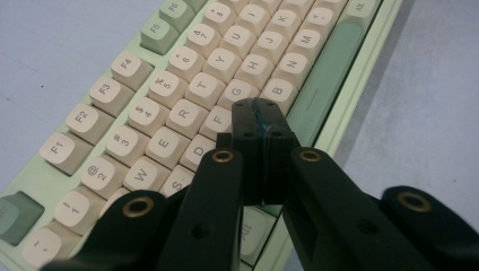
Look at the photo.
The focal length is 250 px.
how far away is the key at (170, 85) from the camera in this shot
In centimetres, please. 13.3 centimetres.
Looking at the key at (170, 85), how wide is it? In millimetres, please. I'd put it at 17 millimetres.
